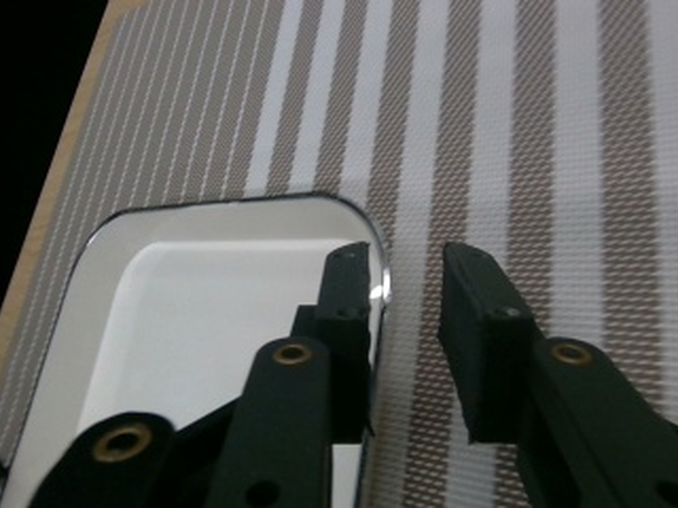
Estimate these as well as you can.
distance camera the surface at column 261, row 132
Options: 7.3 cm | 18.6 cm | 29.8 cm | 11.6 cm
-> 18.6 cm
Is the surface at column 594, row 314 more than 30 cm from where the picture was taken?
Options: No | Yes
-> No
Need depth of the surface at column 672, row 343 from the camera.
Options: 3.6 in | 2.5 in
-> 3.6 in
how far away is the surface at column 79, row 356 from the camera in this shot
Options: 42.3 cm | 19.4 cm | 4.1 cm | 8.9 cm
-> 19.4 cm
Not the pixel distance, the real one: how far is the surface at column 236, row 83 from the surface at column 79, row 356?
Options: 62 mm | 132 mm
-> 132 mm
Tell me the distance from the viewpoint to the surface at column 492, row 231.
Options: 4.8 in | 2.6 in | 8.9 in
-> 4.8 in
